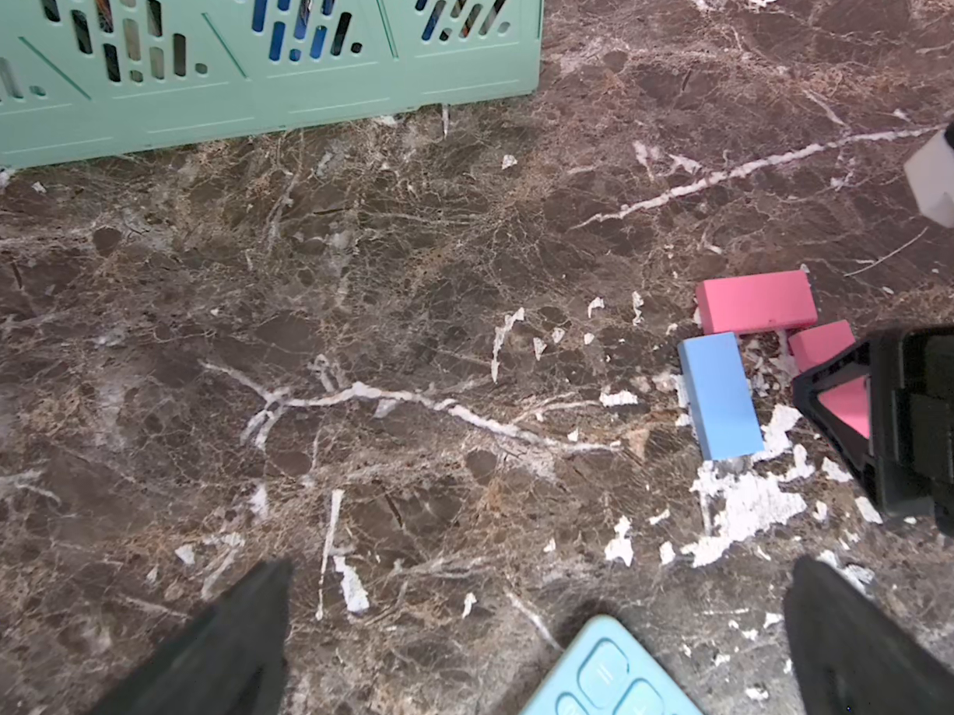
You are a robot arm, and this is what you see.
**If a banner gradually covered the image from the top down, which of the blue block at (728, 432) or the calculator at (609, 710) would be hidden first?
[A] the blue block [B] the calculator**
A

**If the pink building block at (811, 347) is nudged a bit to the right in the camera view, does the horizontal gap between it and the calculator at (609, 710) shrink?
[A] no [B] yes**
A

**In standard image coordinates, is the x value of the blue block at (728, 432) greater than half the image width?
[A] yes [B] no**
A

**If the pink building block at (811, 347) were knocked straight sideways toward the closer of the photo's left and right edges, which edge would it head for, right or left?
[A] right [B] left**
A

